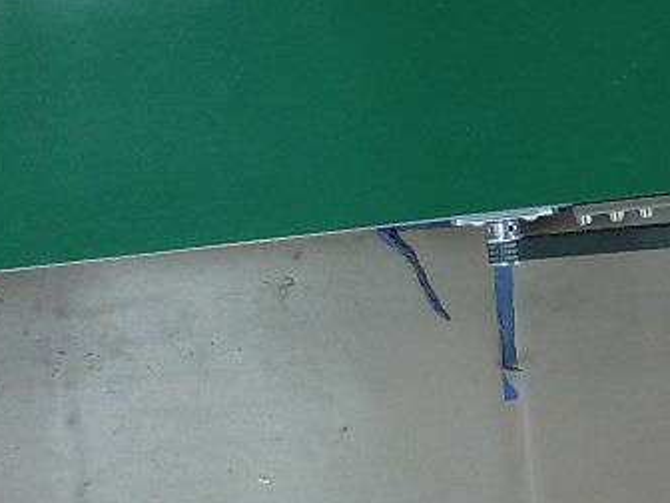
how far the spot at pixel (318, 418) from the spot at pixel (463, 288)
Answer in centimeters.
10.7 cm.
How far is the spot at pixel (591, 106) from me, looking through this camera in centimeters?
40.8 cm.
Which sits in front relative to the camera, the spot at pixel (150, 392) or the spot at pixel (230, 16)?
The spot at pixel (230, 16).
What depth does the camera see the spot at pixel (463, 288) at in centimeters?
49.7 cm.
